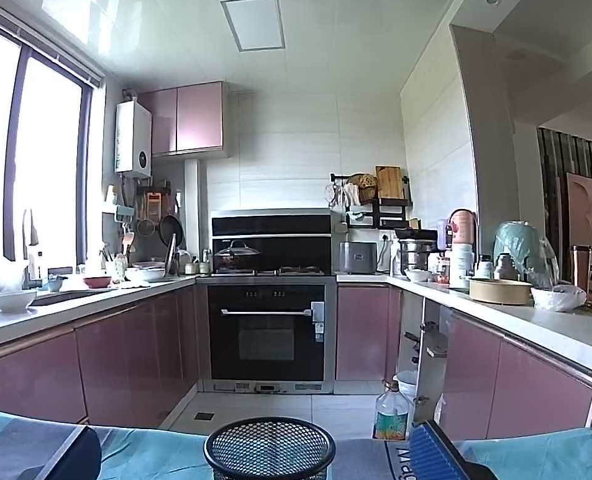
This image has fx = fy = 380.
[request] What's the distance to pixel (313, 353) from the camera position?
A) 2.42m
B) 1.21m
C) 0.61m
D) 4.84m
[reply] A) 2.42m
[request] Distance of pixel (245, 375) from the lens?
A) 2.43m
B) 8.76m
C) 4.62m
D) 1.28m
[reply] A) 2.43m
[request] Check if pixel (317, 97) is closer to camera than pixel (292, 338).
A) No
B) Yes
[reply] A) No
[request] Who is nearer to the camera, pixel (309, 168) or pixel (284, 338)?
A) pixel (284, 338)
B) pixel (309, 168)
[reply] A) pixel (284, 338)
[request] Check whether the distance from the camera to pixel (303, 240) is below 4m.
A) Yes
B) No
[reply] A) Yes
[request] How far does pixel (313, 353) sit from pixel (309, 168)?
A) 4.44m
B) 1.46m
C) 7.73m
D) 2.55m
[reply] B) 1.46m
[request] Distance between pixel (317, 97) and pixel (292, 338) please
A) 1.37m
B) 4.09m
C) 2.84m
D) 1.98m
[reply] D) 1.98m
